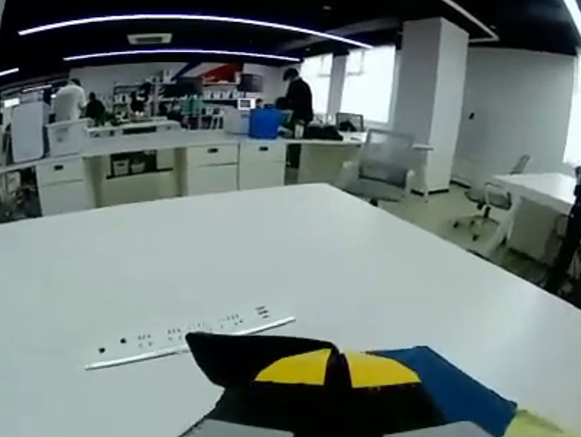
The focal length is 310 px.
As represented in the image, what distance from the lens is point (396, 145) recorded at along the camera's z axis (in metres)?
2.660

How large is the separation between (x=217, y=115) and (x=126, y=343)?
5654mm

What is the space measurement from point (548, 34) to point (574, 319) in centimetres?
443.6

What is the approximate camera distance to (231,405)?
0.074 m

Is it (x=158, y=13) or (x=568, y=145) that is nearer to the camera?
(x=568, y=145)

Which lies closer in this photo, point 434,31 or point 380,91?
point 434,31

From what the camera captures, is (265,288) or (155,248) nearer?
(265,288)

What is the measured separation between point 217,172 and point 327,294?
1.945 meters

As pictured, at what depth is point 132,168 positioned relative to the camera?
13.705ft

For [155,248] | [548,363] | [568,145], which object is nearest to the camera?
[548,363]

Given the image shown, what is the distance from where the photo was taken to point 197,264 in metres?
0.530

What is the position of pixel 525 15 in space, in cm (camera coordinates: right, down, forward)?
(275.4, -257.8, 226.5)

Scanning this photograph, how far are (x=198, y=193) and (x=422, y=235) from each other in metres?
1.855

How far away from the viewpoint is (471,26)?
10.612 ft

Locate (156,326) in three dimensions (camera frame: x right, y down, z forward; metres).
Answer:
(-0.185, 0.142, 0.367)

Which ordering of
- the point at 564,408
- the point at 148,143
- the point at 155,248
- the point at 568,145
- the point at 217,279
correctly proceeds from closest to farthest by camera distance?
1. the point at 564,408
2. the point at 217,279
3. the point at 155,248
4. the point at 148,143
5. the point at 568,145

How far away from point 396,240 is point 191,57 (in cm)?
654.9

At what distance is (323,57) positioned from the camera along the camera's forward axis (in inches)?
230.56

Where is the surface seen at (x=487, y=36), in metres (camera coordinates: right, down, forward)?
(2.948, -2.899, 3.391)

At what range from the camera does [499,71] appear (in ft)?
11.389

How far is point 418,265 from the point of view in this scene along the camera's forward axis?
543 mm

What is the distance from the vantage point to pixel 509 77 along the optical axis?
11.002ft

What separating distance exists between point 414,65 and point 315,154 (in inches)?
82.40
